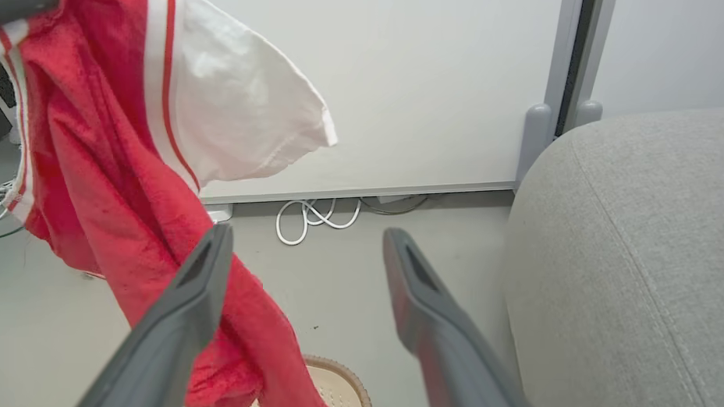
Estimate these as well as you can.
The camera is separated from pixel column 406, row 178 by 32.2 in.
Out of pixel column 406, row 38 and pixel column 5, row 19, closest to the camera is pixel column 5, row 19.
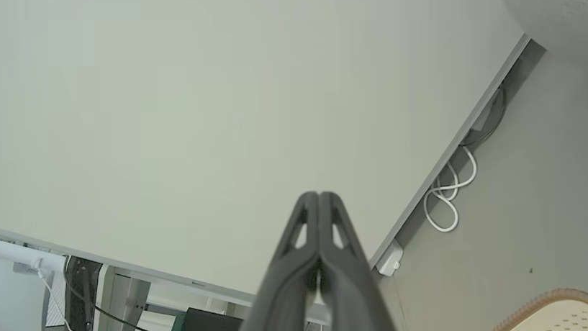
The camera is separated from pixel column 134, row 92 by 28.1 in.
Out of pixel column 491, row 155 and pixel column 507, row 252, closest to the camera is pixel column 507, row 252.
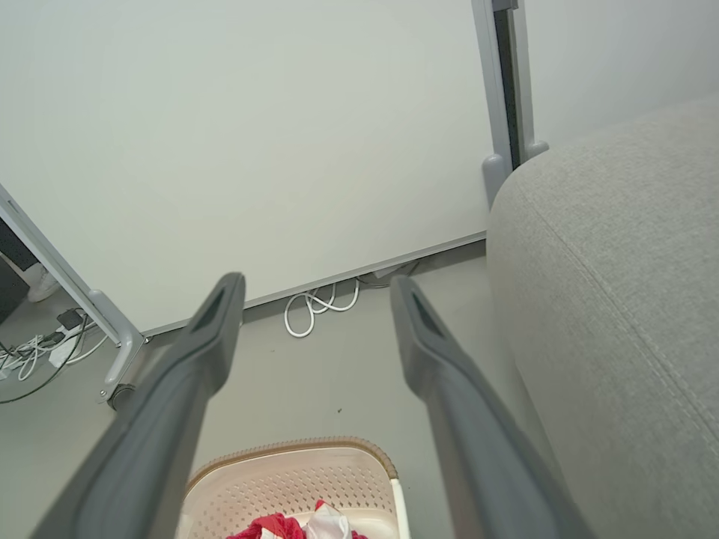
The camera is separated from pixel column 347, row 216 by 30.2 in.
Out of pixel column 451, row 174 and pixel column 674, row 361, closest to the camera is pixel column 674, row 361.
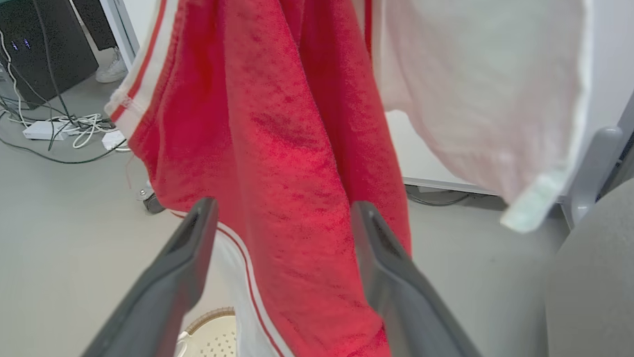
The camera is separated from pixel column 487, row 292 by 25.1 in.
Out of pixel column 67, row 294 and pixel column 300, row 128, closest to the camera is pixel column 300, row 128.
